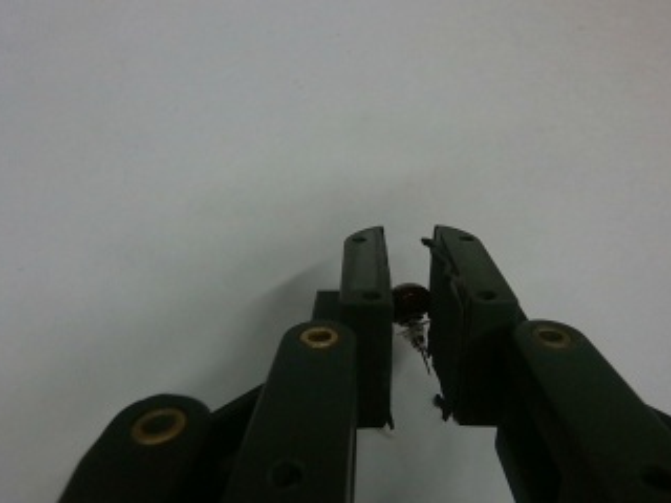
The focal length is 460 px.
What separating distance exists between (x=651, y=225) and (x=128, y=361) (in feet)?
0.53

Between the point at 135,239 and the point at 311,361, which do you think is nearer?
the point at 311,361

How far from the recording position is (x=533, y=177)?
14.9 centimetres

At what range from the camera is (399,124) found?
0.16 m

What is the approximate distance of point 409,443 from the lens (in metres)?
0.11

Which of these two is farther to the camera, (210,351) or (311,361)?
(210,351)

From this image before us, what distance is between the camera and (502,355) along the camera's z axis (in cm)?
7.5

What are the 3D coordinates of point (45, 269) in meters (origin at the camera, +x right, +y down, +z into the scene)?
(-0.079, 0.005, 0.129)

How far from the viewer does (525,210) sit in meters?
0.14

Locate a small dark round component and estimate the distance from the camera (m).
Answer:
(407, 304), 0.097 m

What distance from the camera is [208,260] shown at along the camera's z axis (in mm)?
131

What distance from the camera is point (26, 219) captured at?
0.443 ft

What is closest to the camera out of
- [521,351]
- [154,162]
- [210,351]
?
[521,351]

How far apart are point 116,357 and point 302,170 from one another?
0.244 feet

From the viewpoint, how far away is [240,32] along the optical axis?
0.565 feet

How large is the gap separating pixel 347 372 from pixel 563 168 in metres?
0.12

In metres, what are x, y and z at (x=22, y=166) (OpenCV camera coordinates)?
(-0.094, -0.026, 0.143)

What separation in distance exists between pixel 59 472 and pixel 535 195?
0.15 m
